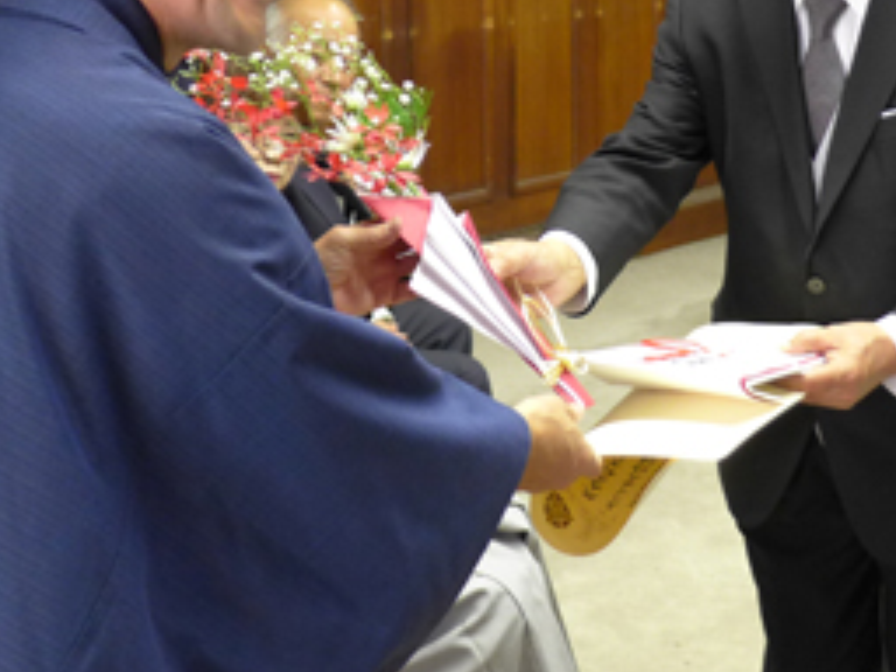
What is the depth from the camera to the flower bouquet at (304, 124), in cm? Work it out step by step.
Opposite edges: (176, 78), (428, 129)
Physical span across the line of sight ≈ 30.9 cm
Span in the image = sqrt((428 - 176)^2 + (129 - 78)^2) = 257 px
Focal length ≈ 1560 px
Depth = focal length * physical span / span in the image = 1560 * 30.9 / 257 = 187.6 cm
